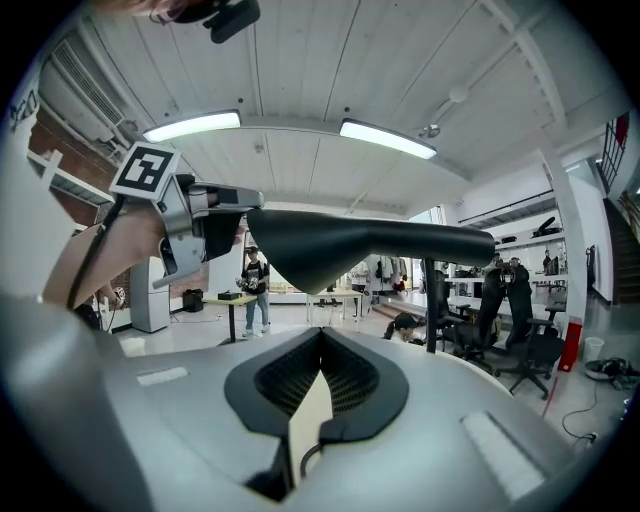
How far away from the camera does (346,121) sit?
0.927 meters

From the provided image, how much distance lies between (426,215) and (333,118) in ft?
14.755

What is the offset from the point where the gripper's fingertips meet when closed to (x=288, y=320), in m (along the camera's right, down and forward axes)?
(-0.603, 1.138, 2.533)

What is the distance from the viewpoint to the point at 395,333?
112.7cm

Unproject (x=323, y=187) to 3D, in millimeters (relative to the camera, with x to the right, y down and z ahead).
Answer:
(35, -1180, 2455)

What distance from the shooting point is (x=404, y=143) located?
106.7cm

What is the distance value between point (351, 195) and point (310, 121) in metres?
1.693

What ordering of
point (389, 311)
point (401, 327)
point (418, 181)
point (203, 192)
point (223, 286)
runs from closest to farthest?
point (203, 192)
point (401, 327)
point (418, 181)
point (389, 311)
point (223, 286)

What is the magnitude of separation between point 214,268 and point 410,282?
5.566 m

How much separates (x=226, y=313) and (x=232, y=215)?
345.2 centimetres

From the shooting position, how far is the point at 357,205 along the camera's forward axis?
112.49 inches

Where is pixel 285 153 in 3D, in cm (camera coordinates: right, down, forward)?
(-44.5, -127.4, 163.4)

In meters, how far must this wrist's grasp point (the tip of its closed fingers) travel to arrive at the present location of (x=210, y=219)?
0.157

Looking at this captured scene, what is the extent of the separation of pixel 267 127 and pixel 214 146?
0.892 m

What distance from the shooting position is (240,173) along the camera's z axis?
1961 mm

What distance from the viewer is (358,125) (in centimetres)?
94.8

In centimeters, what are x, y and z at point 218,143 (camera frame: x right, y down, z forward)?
(-121.0, -132.7, 132.5)

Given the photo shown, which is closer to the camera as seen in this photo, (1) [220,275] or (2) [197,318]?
(2) [197,318]

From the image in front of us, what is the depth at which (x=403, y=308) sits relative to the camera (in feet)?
10.192

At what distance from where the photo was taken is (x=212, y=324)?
6.911 ft

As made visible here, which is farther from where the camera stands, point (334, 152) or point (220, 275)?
point (220, 275)

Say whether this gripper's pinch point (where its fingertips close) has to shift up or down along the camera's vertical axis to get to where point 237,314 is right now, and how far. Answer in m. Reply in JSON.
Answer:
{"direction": "down", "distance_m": 1.163}

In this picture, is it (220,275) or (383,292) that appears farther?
(383,292)

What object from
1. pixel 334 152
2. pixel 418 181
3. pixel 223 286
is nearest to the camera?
pixel 334 152

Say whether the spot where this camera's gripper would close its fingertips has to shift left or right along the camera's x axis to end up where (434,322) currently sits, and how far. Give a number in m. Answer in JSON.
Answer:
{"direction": "right", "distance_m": 0.119}

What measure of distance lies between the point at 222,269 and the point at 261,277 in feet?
7.174

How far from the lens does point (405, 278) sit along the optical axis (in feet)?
12.935
